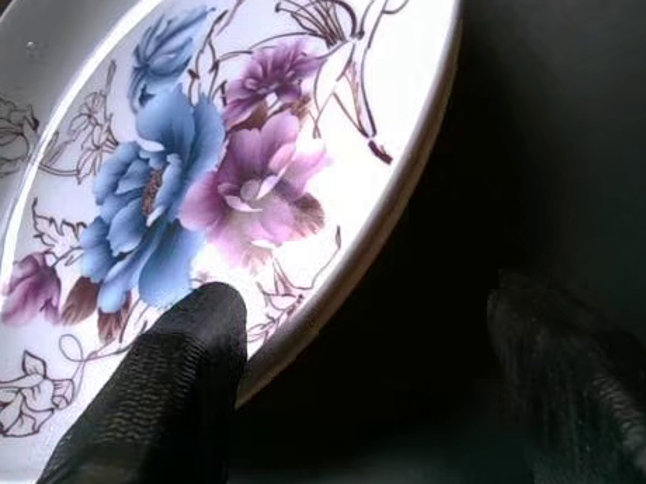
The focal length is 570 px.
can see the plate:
Y
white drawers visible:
N
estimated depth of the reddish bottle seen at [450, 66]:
No reddish bottle in view
